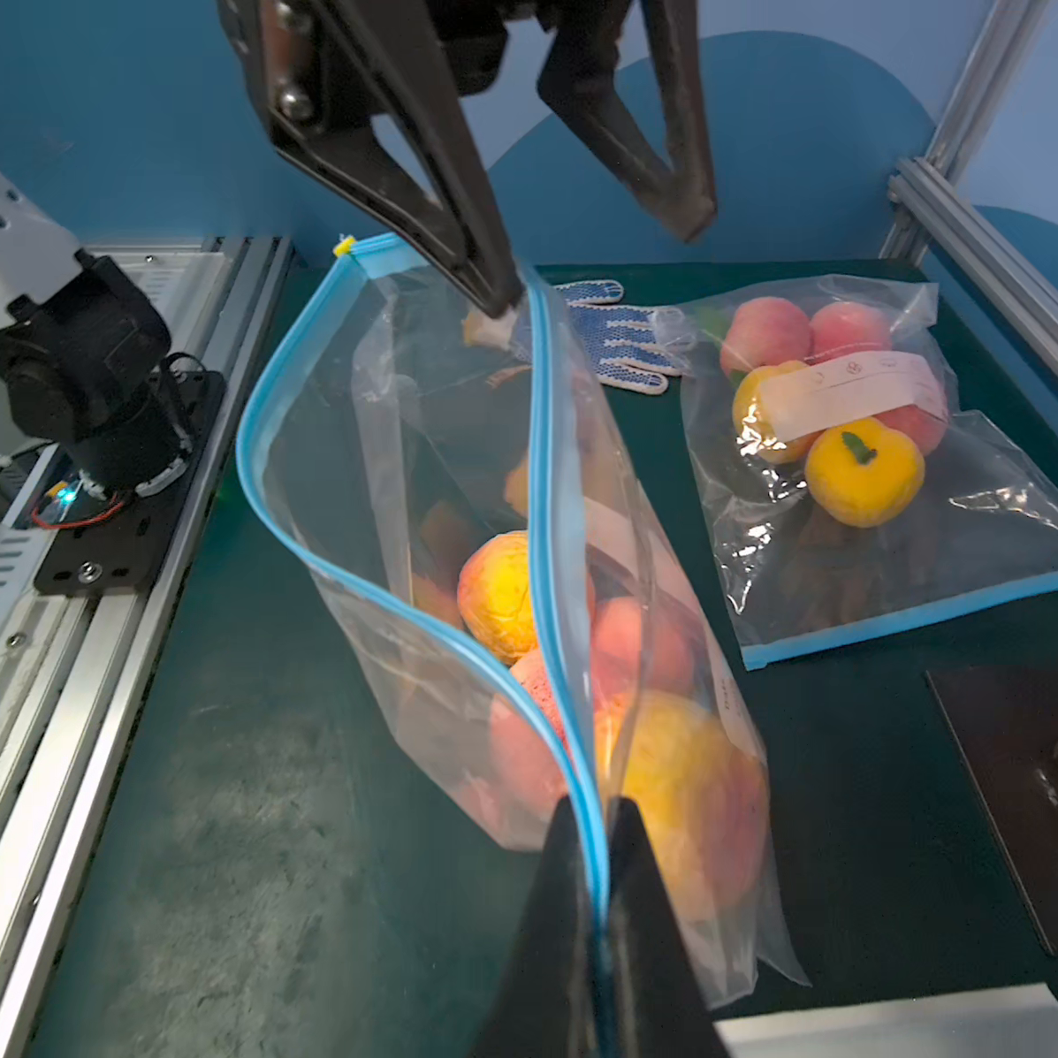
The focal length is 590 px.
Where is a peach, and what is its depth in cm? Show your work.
Position in the image: (767, 337)
Edge pixels: (723, 341), (808, 323)
Size in pixels = sqrt((808 - 723)^2 + (341 - 323)^2) = 87 px
True size: about 7.2 cm
Depth = focal length * true size / size in pixels = 590 * 7.2 / 87 = 48.8 cm
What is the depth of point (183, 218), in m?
0.660
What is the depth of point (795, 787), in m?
0.350
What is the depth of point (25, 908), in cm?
30.0
